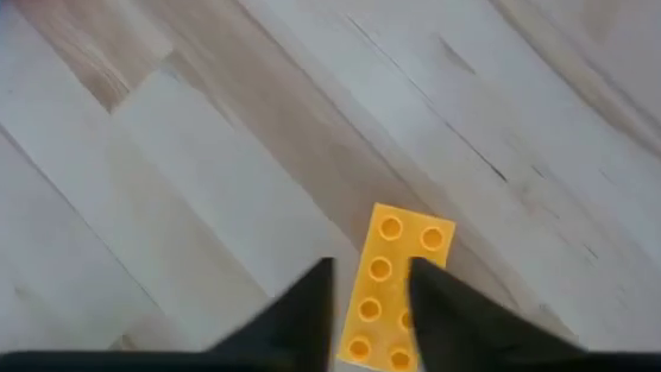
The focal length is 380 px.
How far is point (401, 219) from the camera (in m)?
0.145
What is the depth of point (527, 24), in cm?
15.6
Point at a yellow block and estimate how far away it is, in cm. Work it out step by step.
Position in the image: (409, 234)
Opposite edges: (374, 369), (415, 213)
Size in pixels = sqrt((415 - 374)^2 + (369 - 213)^2) = 161 px
Actual size ≈ 6.1 cm
Depth = focal length * actual size / size in pixels = 380 * 6.1 / 161 = 14.4 cm
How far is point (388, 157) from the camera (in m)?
0.164
